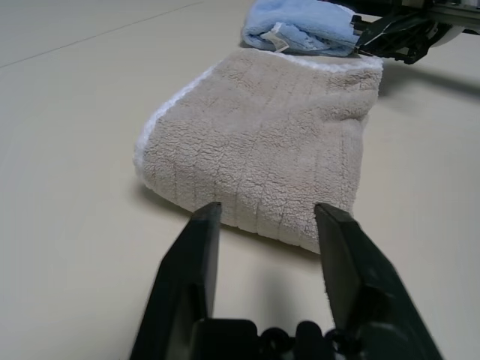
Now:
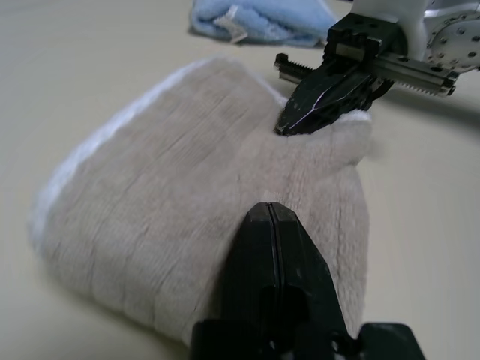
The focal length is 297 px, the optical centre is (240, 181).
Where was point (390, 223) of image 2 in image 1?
[394, 185]
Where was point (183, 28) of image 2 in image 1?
[235, 43]
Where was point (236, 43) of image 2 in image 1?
[279, 52]
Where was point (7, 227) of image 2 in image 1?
[116, 167]
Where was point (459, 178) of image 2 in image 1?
[465, 158]
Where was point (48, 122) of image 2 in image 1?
[137, 106]
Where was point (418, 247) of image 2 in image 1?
[416, 202]
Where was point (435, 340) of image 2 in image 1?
[417, 259]
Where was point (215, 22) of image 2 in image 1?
[262, 36]
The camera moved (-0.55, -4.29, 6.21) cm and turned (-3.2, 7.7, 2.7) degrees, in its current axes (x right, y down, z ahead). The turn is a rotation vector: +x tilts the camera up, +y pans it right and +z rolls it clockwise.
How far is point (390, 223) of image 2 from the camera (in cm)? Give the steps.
Match in image 1: (394, 185)
Lens distortion: small
With the camera's turn undone = (394, 185) rotated by (3.2, -7.7, -2.7) degrees = (346, 163)
Parallax in y = 163 - 223 = -60 px
Pixels from centre = 163 - 181 = -18 px
Depth = (focal length · move down - pixels from centre · move ahead) / parallax = (297 · (-4.29) - (-18) · 6.21) / (-60) = (-1274.13 - (-111.78)) / (-60) = -1162.35 / (-60) = 19.4 cm
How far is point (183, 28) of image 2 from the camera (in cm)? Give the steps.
Match in image 1: (235, 43)
Lens distortion: small
With the camera's turn undone = (235, 43) rotated by (3.2, -7.7, -2.7) degrees = (187, 22)
Parallax in y = 22 - 28 = -6 px, too small to triangulate
Estimated depth ≈ 38.9 cm
